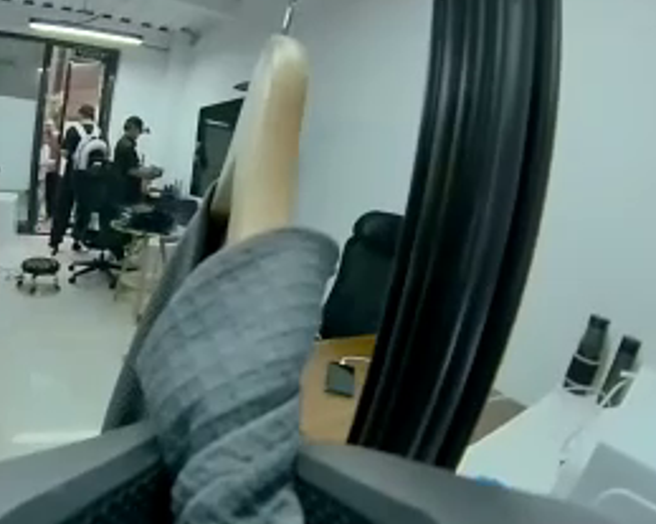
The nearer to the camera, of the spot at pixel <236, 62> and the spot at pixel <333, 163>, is the spot at pixel <333, 163>.
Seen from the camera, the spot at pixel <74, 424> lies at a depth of 4.7 feet.
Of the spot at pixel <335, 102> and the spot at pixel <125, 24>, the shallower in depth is the spot at pixel <335, 102>.
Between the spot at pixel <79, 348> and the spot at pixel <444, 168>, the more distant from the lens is the spot at pixel <79, 348>.
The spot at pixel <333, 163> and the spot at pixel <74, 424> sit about 6.2 feet from each other.
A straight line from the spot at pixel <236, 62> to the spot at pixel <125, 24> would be 5.6 feet long.
